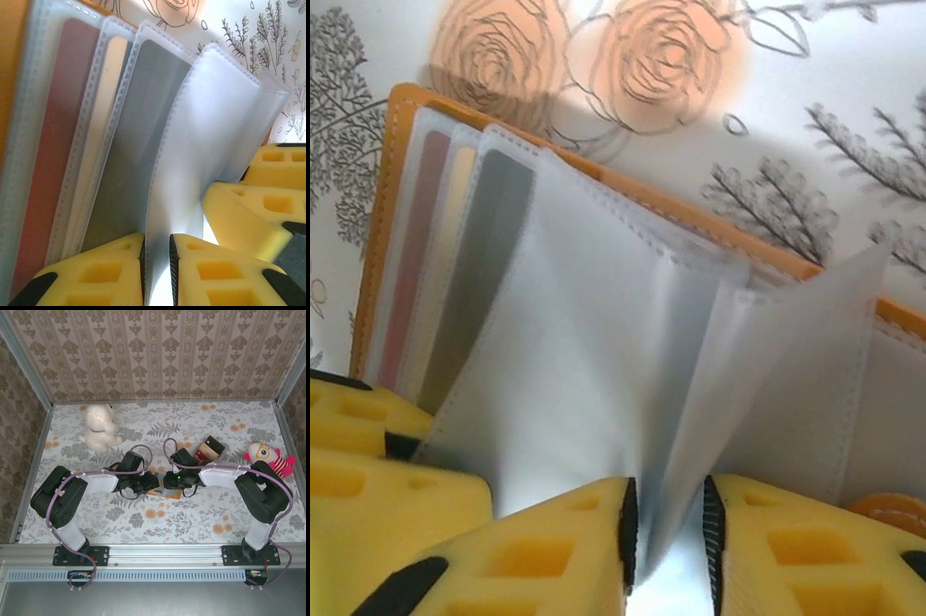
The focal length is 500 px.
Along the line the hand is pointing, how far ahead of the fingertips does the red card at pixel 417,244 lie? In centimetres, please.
4.2cm

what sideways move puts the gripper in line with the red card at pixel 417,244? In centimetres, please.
left by 5.9cm

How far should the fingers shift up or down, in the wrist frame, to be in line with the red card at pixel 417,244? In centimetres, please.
up by 3.6cm

